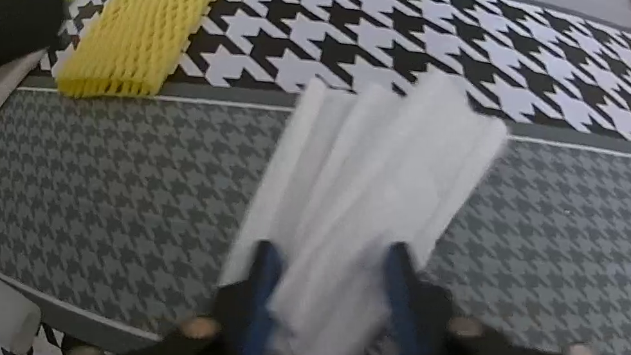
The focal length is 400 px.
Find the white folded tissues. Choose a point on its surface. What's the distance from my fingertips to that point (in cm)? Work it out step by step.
Where the fingertips would meet: pixel (334, 260), depth: about 12.9 cm
White folded tissues: pixel (375, 164), depth: about 14.4 cm
Forward = object depth - fingertip depth = 14.4 - 12.9 = 1.5 cm
Right of the fingertips: about 1.5 cm
Down from the fingertips: about -3.2 cm
Straight-line distance = sqrt(forward^2 + right^2 + down^2) = sqrt(1.5^2 + 1.5^2 + (-3.2)^2) = 3.8 cm
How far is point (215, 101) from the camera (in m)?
0.17
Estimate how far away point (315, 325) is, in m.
0.12
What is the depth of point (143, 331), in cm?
11.2
